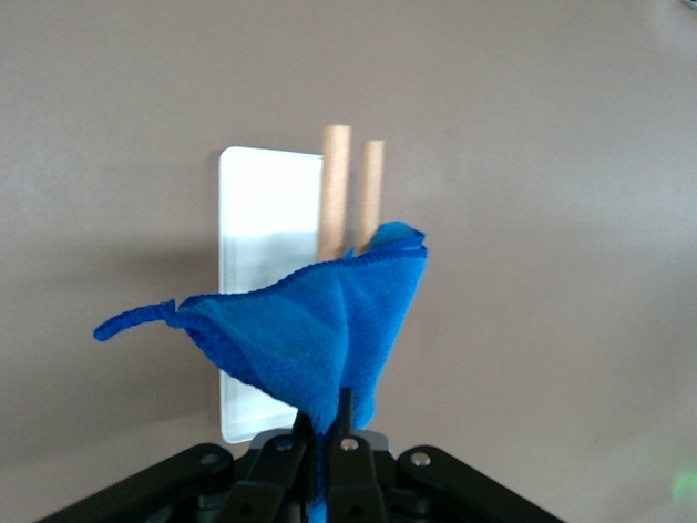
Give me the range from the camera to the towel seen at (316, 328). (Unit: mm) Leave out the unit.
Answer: 169
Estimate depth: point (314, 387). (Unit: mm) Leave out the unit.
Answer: 148
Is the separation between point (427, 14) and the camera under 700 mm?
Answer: yes
